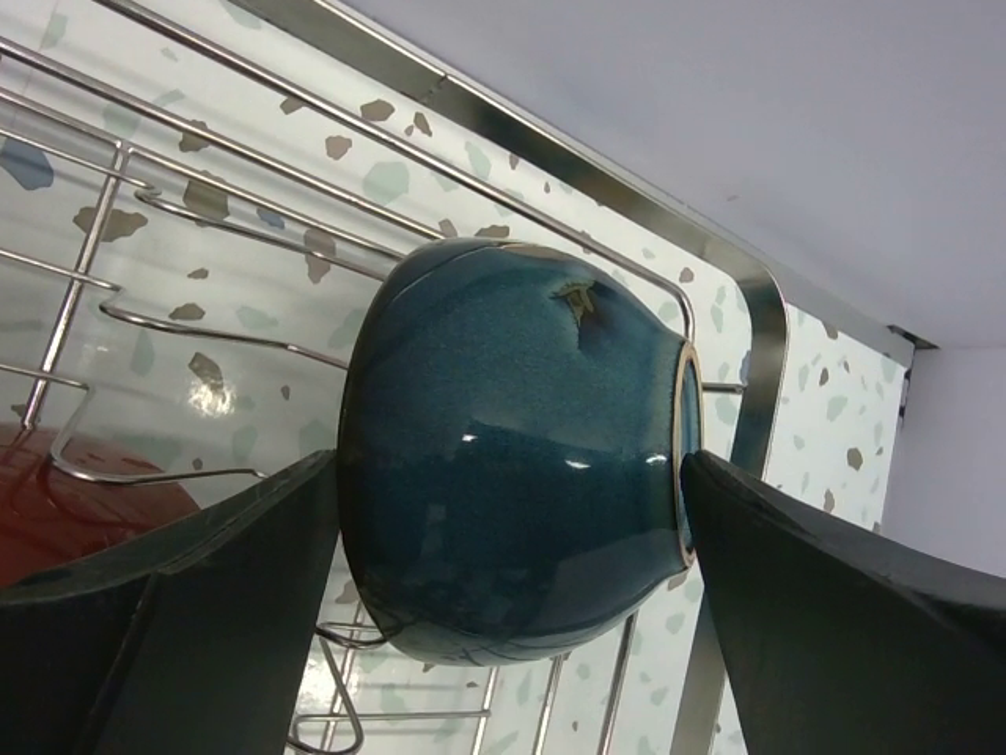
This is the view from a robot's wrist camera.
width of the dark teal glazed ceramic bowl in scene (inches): 2.9
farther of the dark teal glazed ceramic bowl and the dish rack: dish rack
